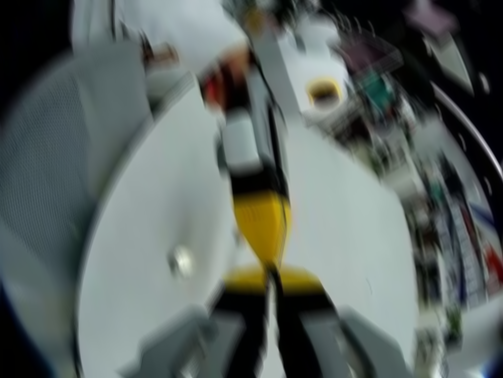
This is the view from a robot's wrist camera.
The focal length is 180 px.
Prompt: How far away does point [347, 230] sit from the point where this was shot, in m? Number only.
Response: 0.410

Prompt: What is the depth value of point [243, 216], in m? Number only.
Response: 0.109

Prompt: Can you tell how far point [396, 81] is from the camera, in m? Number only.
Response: 1.071

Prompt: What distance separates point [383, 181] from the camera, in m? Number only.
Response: 2.696

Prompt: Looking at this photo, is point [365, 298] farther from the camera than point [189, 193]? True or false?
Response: true

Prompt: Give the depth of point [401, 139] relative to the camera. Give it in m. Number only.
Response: 2.166

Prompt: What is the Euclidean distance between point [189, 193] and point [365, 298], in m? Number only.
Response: 0.472

